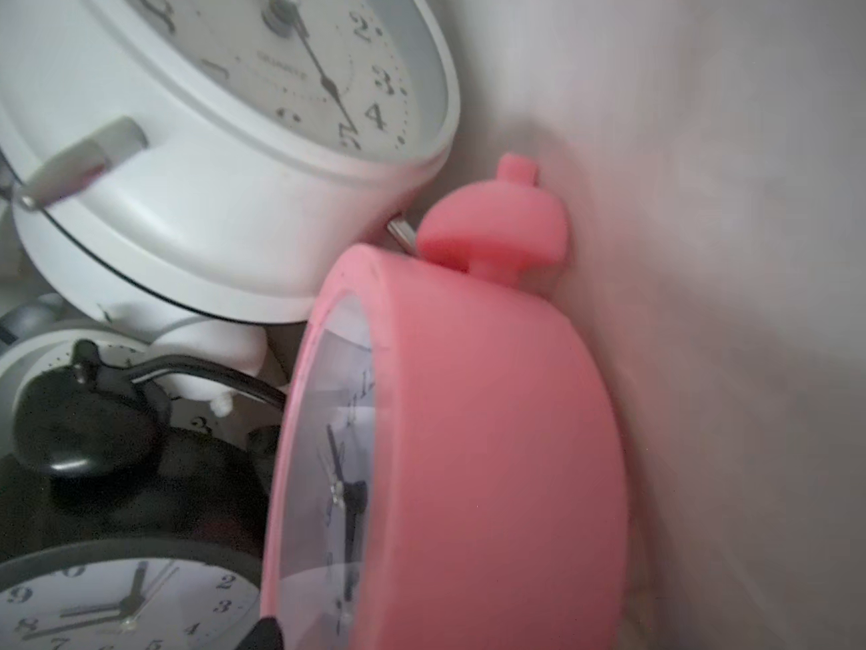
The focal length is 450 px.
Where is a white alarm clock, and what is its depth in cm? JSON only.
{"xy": [219, 127], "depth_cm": 9.1}
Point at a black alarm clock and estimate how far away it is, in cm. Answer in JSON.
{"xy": [86, 599], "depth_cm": 14.9}
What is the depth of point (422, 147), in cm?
11.9
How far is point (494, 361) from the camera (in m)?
0.073
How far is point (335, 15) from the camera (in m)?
0.120
